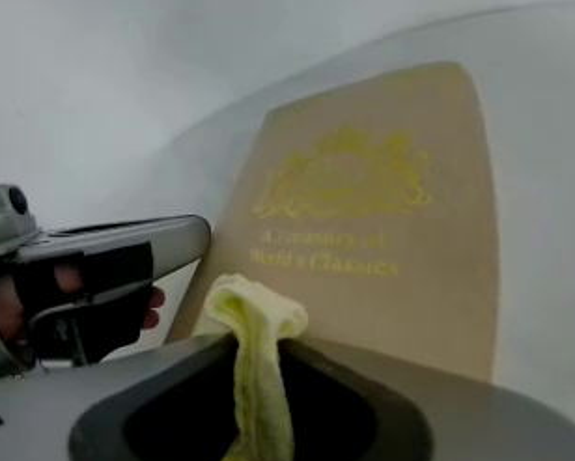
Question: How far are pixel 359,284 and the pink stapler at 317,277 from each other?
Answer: I don't see a pink stapler.

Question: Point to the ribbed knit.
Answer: I don't see the ribbed knit anywhere in the frame.

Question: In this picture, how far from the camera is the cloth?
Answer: Its depth is about 10.1 centimetres.

